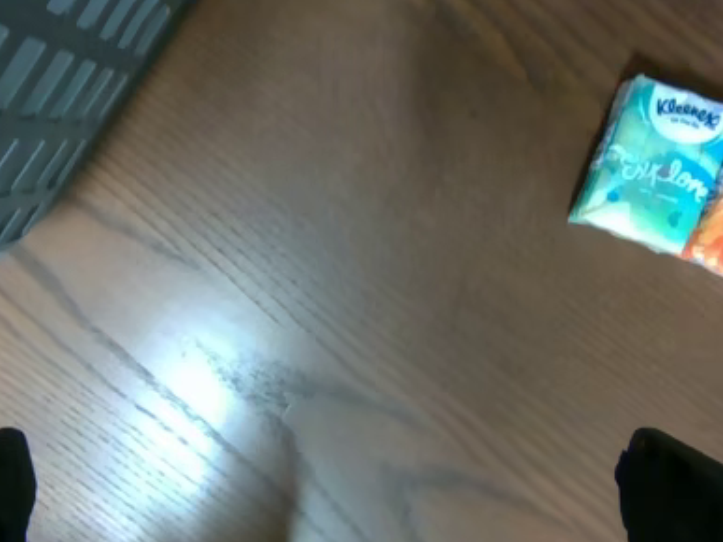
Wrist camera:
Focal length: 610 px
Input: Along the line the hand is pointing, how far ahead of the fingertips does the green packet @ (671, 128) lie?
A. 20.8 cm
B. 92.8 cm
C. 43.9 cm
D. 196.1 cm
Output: A.
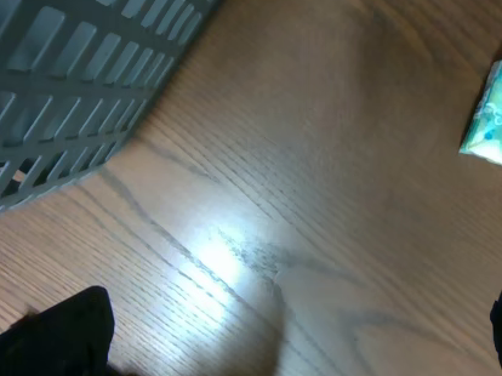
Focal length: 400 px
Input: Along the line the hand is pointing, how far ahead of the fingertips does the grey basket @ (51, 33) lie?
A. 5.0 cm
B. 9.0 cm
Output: B.
